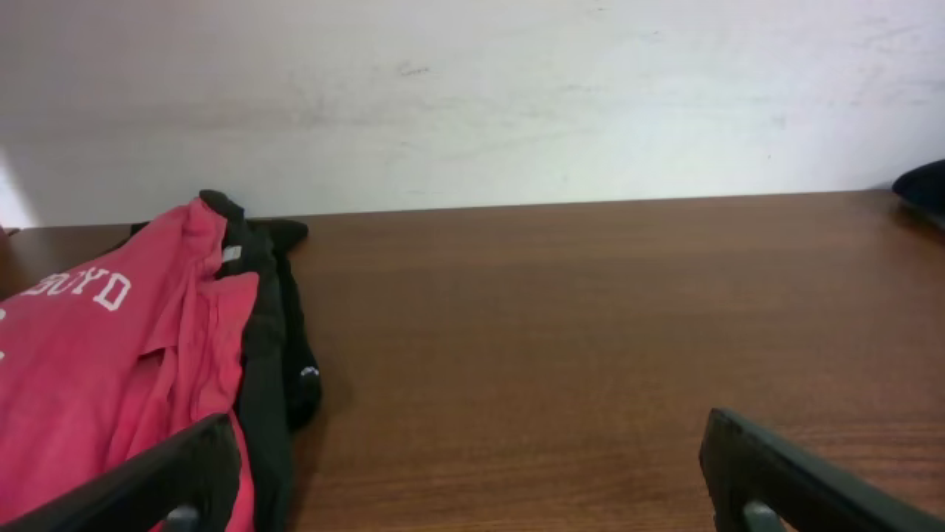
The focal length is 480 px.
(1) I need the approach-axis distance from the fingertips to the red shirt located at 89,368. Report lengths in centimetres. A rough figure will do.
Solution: The red shirt located at 89,368 is 18 centimetres ahead.
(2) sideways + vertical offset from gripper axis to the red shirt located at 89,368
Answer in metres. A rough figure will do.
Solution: It's 0.25 metres left and 0.13 metres down.
